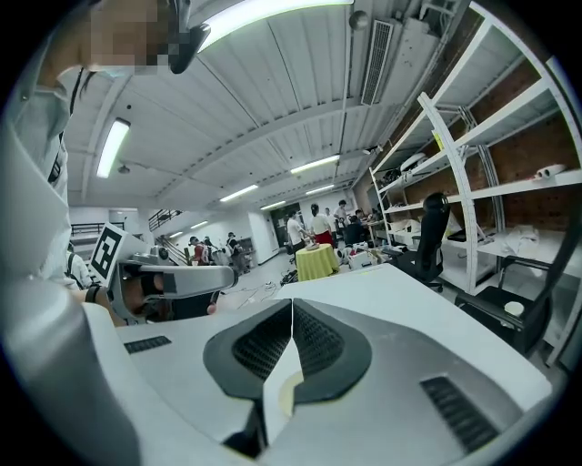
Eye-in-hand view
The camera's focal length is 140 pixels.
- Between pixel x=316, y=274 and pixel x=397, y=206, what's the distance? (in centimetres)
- Roughly 182 centimetres
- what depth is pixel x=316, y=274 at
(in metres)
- Roughly 1.98 metres
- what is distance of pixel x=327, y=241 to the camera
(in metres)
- Roughly 2.80 metres
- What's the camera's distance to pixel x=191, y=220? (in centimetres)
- Roughly 464 centimetres
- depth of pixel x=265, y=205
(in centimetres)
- Roughly 512 centimetres
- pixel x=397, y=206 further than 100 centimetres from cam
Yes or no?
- Yes
